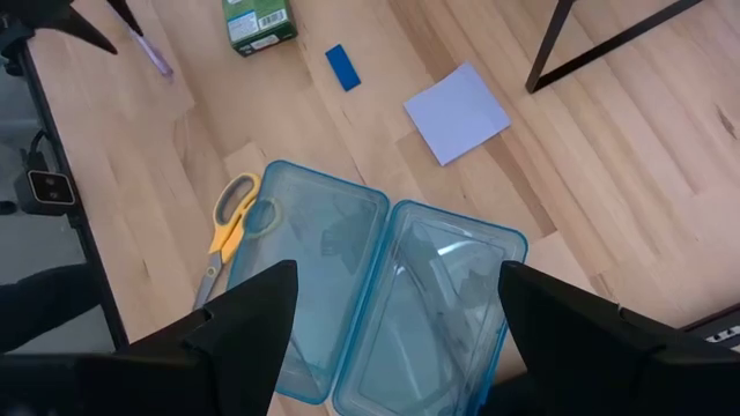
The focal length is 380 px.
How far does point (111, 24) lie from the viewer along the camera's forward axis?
19.31 inches

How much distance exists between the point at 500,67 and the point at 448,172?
0.12m

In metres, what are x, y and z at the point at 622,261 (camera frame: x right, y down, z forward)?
(0.227, 0.046, 0.329)

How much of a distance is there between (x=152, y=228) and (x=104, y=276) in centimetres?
8.7

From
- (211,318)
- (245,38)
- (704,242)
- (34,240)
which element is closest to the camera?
(211,318)

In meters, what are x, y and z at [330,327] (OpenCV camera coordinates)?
(-0.037, 0.118, 0.377)

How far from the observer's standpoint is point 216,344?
2.40 inches

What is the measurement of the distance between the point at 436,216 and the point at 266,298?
280mm

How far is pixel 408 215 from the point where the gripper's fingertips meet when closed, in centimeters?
24.6

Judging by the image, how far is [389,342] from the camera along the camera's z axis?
357 millimetres

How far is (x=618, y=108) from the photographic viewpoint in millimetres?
343

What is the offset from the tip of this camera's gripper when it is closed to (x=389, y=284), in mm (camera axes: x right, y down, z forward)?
(11, 53, 251)

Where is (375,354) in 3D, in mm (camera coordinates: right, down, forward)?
(8, 138, 359)

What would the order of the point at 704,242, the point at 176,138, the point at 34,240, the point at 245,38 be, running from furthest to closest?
the point at 34,240
the point at 176,138
the point at 245,38
the point at 704,242

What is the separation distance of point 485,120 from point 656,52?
0.16m

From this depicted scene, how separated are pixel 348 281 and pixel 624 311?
31.6cm

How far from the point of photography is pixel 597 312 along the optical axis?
0.07m

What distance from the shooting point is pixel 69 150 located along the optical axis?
48.3 centimetres

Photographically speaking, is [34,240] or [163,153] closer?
[163,153]

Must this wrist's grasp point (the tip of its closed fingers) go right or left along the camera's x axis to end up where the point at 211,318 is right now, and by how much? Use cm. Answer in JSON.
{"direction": "left", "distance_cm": 3.9}

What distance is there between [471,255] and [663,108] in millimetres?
219

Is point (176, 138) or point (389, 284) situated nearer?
point (389, 284)

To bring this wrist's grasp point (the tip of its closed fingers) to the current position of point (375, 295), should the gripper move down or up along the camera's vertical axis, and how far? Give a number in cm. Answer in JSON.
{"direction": "down", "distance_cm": 6.3}

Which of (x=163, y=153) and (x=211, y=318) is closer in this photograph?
(x=211, y=318)

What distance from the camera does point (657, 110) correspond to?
1.101 feet

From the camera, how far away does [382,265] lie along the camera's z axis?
36.2 centimetres

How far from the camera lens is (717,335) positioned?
0.30 metres
